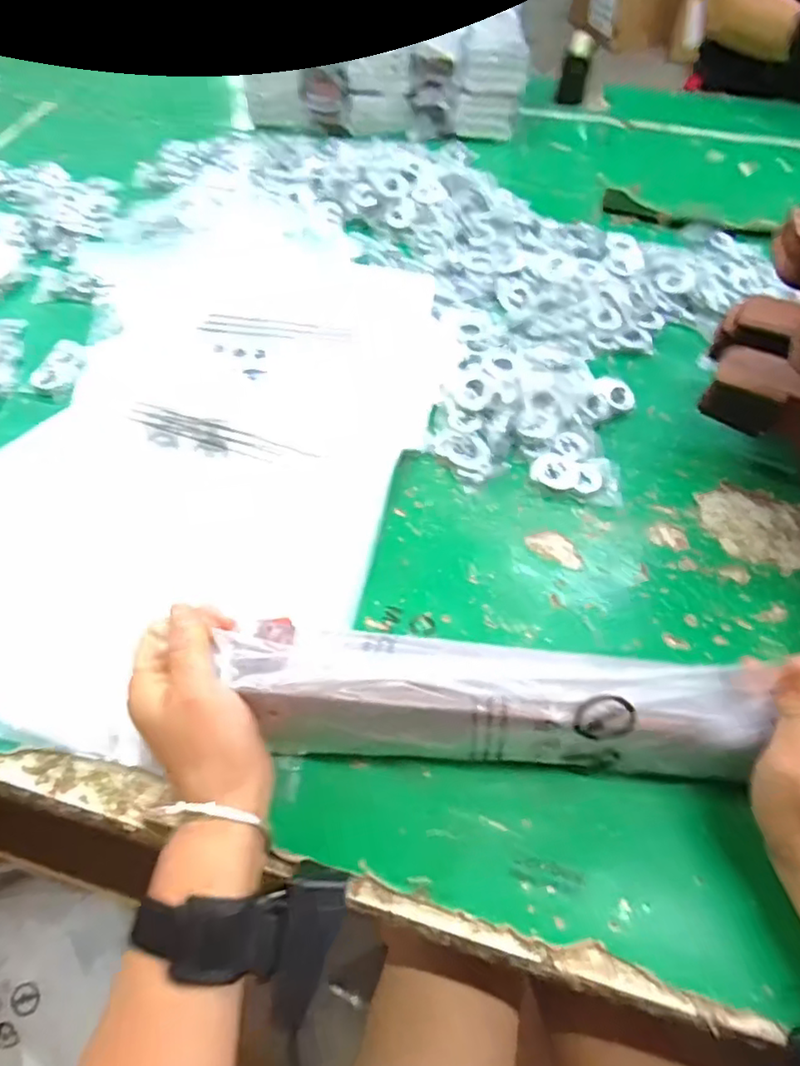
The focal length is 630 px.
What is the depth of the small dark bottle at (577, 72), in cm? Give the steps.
Opposite edges: (584, 30), (565, 106)
Physical size: about 11.6 cm
Size in pixels = sqrt((584 - 565)^2 + (106 - 30)^2) = 78 px
Distance from the camera = focal length * physical size / size in pixels = 630 * 11.6 / 78 = 93.7 cm
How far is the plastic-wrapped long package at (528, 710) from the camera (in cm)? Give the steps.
Opposite edges: (220, 674), (772, 710)
Physical size: about 32.1 cm
Size in pixels = sqrt((772 - 220)^2 + (710 - 674)^2) = 553 px
Distance from the camera = focal length * physical size / size in pixels = 630 * 32.1 / 553 = 36.6 cm
